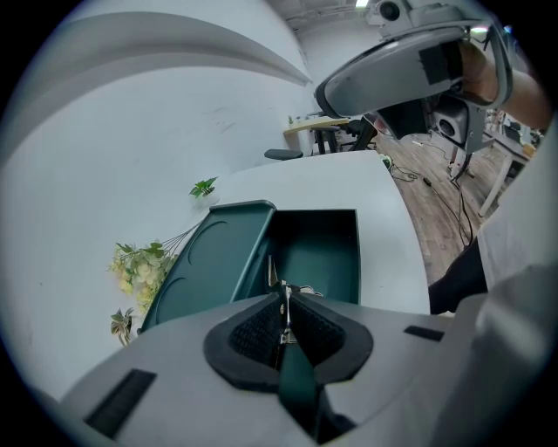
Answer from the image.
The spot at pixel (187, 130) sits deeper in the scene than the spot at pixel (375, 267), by twenty-three centimetres.
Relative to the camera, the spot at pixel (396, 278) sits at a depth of twelve centimetres.
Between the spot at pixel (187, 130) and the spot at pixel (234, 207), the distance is forty-six centimetres.
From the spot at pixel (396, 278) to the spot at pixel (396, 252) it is four centimetres.
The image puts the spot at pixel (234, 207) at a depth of twenty-one centimetres.
